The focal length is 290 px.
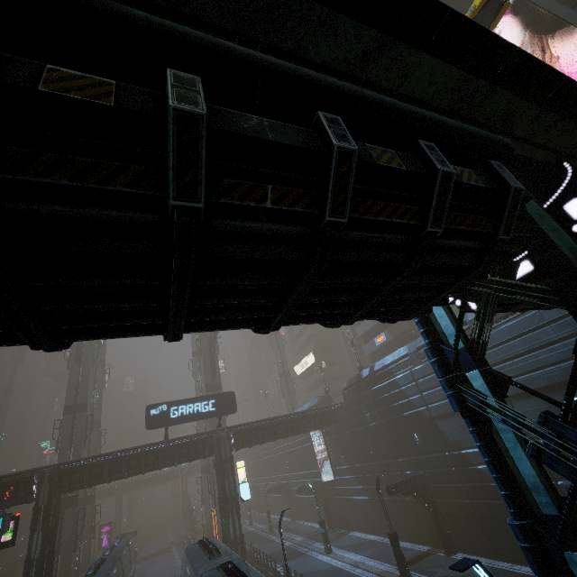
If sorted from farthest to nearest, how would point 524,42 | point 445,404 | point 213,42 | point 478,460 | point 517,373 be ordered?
1. point 524,42
2. point 445,404
3. point 478,460
4. point 517,373
5. point 213,42

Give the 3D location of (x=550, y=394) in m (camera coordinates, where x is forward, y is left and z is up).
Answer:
(15.30, -13.89, -5.62)

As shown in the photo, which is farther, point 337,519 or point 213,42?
point 337,519

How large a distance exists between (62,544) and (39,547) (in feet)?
32.2

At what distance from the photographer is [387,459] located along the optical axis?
2650 cm

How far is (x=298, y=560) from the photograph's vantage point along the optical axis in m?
26.8

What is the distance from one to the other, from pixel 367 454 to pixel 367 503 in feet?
15.3

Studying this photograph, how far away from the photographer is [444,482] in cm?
2105

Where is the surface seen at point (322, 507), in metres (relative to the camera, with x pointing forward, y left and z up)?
(36.66, -4.30, -27.78)

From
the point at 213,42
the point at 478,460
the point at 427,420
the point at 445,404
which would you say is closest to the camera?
the point at 213,42

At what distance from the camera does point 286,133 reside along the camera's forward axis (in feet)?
8.39

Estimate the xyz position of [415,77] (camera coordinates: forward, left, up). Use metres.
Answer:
(3.63, -1.60, 2.66)

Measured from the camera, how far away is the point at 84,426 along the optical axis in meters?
32.6

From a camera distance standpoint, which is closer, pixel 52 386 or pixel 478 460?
pixel 478 460

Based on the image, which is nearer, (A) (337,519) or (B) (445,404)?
(B) (445,404)

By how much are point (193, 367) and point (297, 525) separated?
28.2m

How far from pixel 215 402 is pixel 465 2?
1847 inches

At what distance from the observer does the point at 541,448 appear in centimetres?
444

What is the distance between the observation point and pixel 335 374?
58.9 meters

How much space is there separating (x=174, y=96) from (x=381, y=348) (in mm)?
41958

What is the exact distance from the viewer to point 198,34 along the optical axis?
2439 mm

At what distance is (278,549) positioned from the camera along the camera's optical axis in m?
31.7

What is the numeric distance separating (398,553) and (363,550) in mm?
8511
